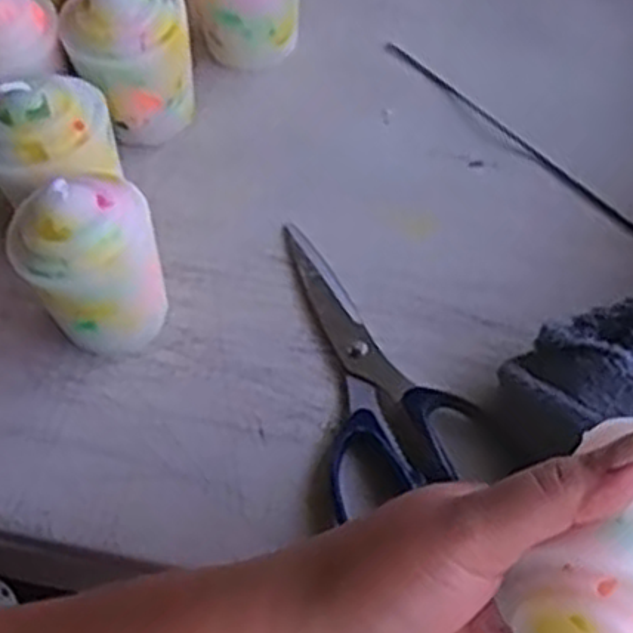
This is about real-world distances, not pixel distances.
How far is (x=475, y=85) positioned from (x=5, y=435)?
0.302 metres

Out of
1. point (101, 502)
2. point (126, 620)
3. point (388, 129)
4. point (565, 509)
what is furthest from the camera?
point (388, 129)

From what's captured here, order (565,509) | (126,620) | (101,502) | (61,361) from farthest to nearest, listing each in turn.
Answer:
1. (61,361)
2. (101,502)
3. (126,620)
4. (565,509)

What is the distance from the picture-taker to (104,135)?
44.1 centimetres

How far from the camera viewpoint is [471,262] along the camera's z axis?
0.459 m

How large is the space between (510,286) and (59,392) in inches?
8.07

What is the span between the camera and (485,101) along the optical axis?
535 millimetres

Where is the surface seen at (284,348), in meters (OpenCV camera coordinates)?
(-0.014, 0.015, 0.432)

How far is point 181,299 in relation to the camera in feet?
1.476

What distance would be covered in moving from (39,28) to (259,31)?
0.354 ft

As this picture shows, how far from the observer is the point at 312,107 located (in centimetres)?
53.0

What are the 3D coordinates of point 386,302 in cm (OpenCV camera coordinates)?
(3.2, -0.5, 44.4)

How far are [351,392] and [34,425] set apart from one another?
0.135 metres

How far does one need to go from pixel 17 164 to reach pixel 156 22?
0.322 feet

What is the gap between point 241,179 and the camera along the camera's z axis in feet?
1.626

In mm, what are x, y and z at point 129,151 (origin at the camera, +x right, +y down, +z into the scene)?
(-92, -79, 508)

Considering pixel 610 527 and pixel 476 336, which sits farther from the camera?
pixel 476 336

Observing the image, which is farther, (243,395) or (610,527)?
(243,395)

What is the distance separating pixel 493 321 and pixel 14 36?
25.0 centimetres

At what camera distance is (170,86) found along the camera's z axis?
19.17 inches

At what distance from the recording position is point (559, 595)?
25.8 centimetres

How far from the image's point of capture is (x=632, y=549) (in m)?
0.257
